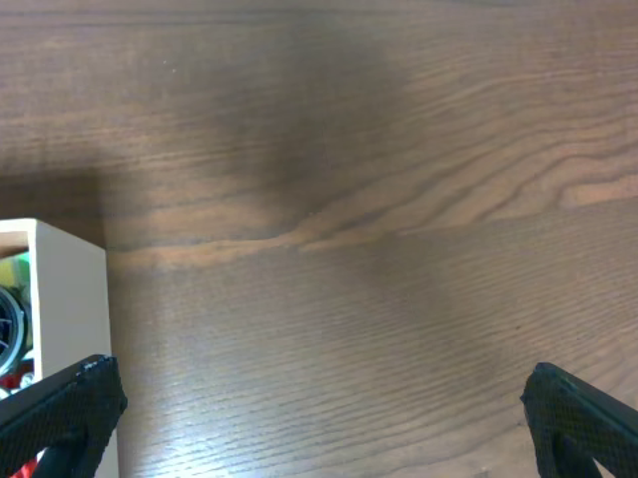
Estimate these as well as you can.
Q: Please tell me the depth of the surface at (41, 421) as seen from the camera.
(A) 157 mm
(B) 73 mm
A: B
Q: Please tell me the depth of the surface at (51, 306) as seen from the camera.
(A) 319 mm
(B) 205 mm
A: B
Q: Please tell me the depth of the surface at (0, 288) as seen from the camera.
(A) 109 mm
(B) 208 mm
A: B
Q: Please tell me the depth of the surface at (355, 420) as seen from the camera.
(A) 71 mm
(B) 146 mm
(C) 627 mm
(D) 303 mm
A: D
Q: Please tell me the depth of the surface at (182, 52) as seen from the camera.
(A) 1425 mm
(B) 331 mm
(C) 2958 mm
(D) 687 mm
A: B
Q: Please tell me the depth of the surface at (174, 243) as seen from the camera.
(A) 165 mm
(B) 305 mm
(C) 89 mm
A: B
